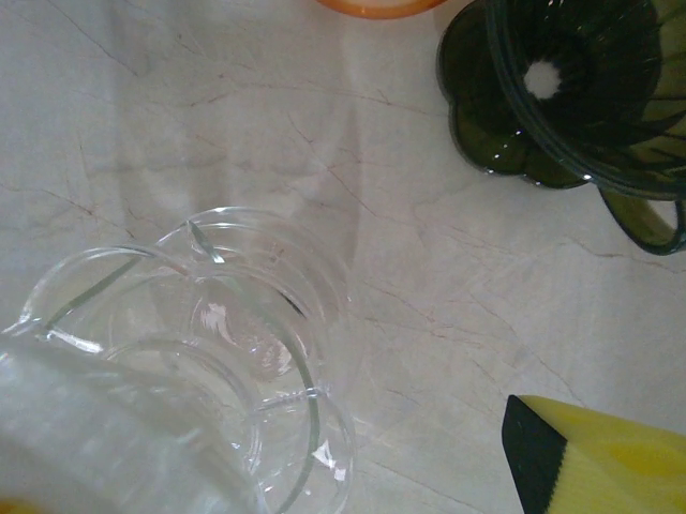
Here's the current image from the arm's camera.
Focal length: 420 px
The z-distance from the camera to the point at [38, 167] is 0.20 m.
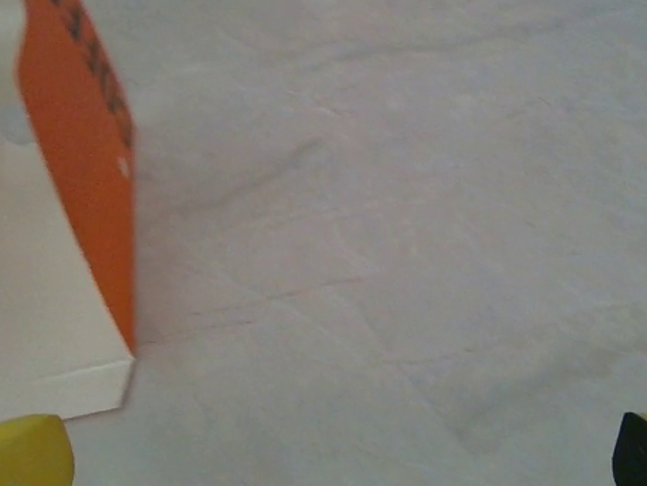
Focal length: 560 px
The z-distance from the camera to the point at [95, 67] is 0.19 m.
